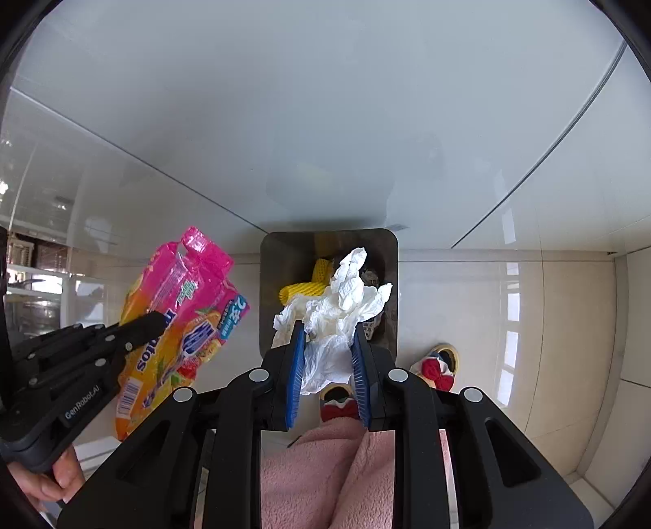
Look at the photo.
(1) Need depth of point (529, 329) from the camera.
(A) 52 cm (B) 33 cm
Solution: (A)
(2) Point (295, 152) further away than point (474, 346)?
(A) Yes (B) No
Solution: (B)
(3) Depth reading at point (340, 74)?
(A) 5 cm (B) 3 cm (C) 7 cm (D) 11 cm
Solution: (D)
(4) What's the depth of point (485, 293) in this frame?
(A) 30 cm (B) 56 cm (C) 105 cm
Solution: (B)
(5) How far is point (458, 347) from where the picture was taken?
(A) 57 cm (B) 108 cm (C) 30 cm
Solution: (A)
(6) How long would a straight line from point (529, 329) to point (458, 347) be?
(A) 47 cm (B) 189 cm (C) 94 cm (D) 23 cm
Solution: (D)
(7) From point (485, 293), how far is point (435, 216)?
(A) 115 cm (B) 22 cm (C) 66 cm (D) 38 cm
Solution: (D)
